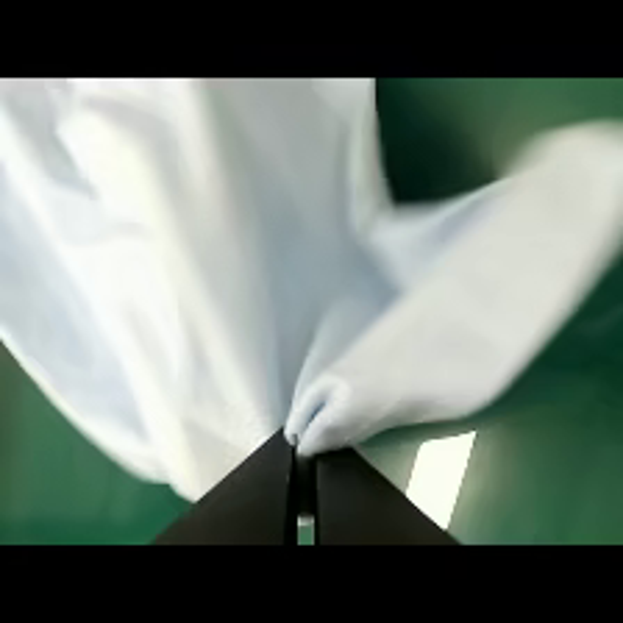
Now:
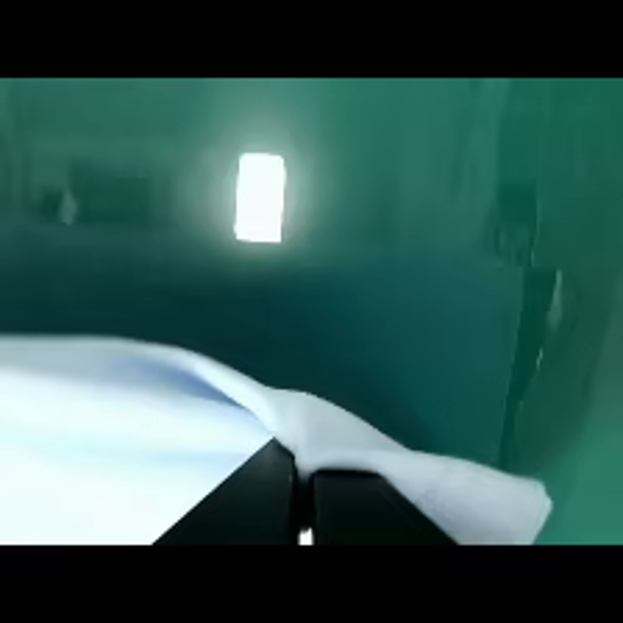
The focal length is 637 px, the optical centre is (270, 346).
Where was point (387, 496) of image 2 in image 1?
on the gripper
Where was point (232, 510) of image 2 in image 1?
on the gripper
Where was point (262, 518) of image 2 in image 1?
on the gripper
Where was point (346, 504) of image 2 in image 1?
on the gripper
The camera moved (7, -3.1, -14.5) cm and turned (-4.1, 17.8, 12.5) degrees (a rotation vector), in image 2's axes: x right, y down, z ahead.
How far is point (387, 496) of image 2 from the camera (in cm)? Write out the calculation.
Same point in image 1: it moves with the camera, so can't triangulate
Depth by eye ~ 12.3 cm
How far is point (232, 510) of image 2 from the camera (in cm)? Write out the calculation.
Same point in image 1: it moves with the camera, so can't triangulate
Depth by eye ~ 11.6 cm
